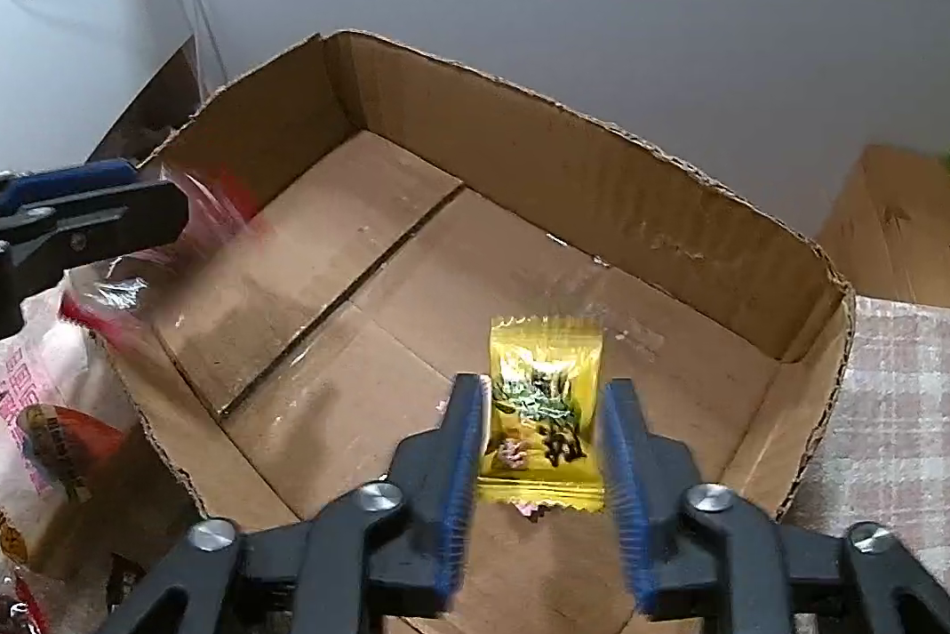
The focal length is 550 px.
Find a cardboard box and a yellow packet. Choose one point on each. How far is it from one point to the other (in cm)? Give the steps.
Cardboard box: at (427, 196), depth ≈ 24.7 cm
Yellow packet: at (541, 360), depth ≈ 11.1 cm
Offset in the image plane ≈ 7.0 cm
Depth offset = 24.7 − 11.1 = 13.6 cm
Straight-line distance = √(offset in the image plane² + depth offset²) = √(7.0² + 13.6²) = 15.3 cm
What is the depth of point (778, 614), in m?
0.051
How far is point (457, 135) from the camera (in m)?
0.236
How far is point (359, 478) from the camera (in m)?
0.174
